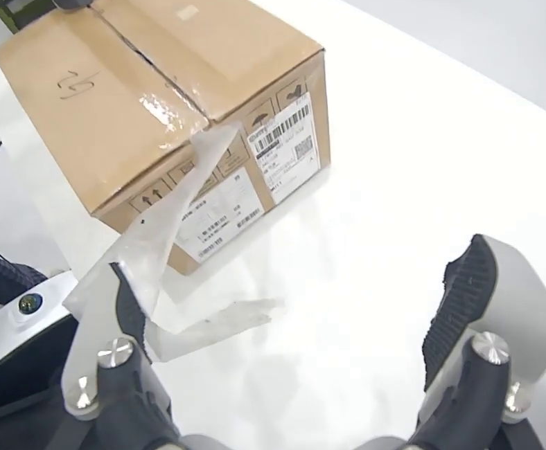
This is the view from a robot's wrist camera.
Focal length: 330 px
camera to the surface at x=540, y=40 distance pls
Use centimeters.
131.8 cm
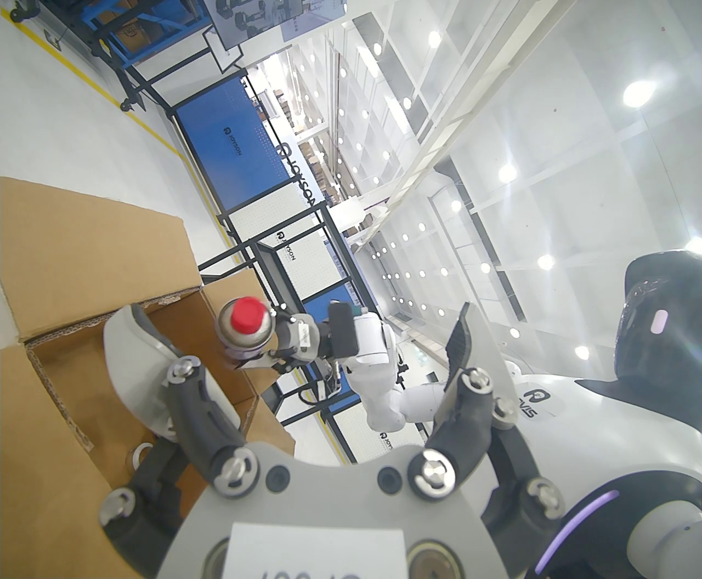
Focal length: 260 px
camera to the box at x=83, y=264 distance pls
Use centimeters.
22.3 cm
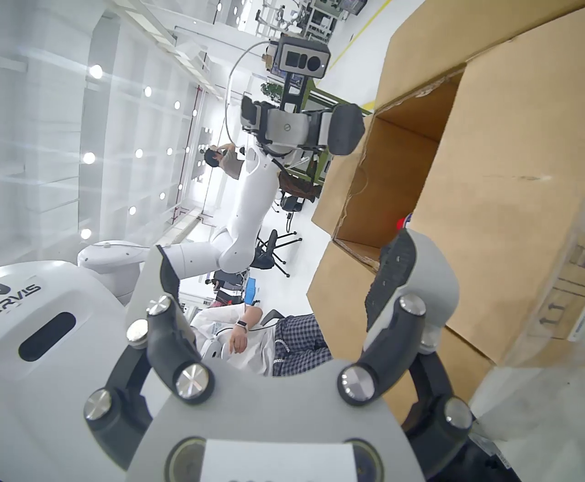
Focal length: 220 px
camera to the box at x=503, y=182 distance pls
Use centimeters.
14.0 cm
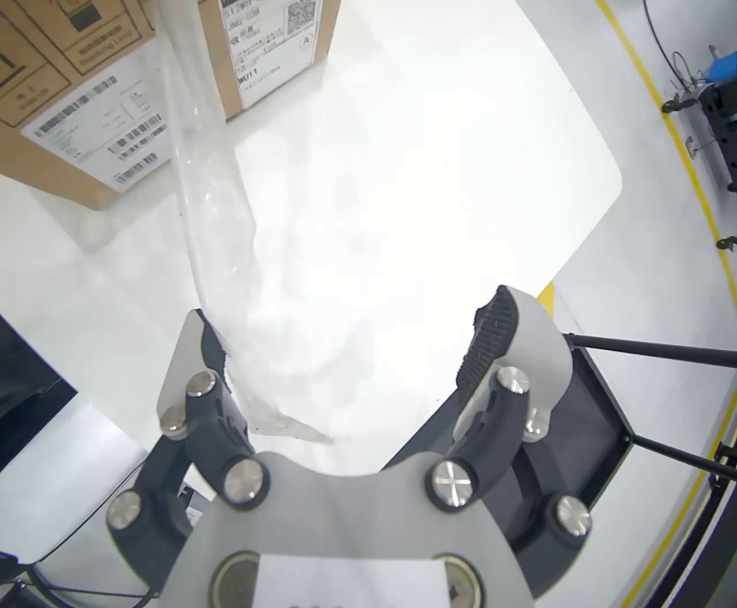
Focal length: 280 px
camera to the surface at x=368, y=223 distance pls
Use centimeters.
25.7 cm
